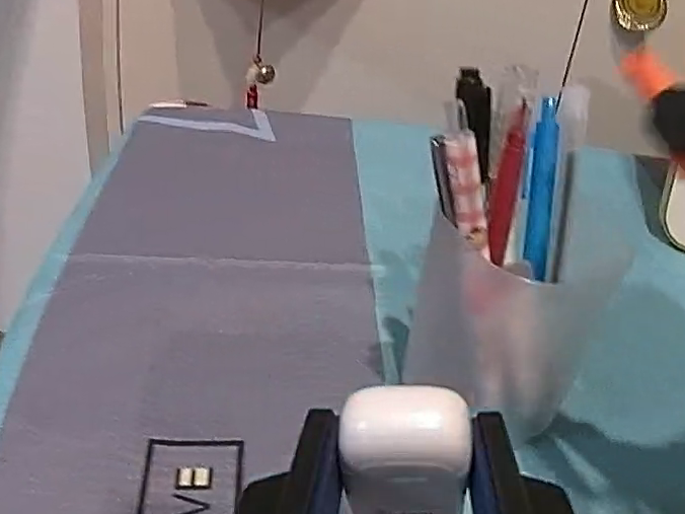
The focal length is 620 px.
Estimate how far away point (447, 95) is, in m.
0.696
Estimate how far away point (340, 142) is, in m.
0.453
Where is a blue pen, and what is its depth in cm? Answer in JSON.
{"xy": [541, 186], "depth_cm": 24.5}
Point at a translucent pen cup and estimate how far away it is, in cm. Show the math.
Pixel: (497, 337)
Opposite edges: (424, 258), (590, 339)
Apparent span = √((590 - 424)² + (339 - 258)²) = 185 px
True span ≈ 6.9 cm
Distance from the camera = focal length · true span / apparent span = 620 · 6.9 / 185 = 23.1 cm
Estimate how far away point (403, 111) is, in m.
0.706
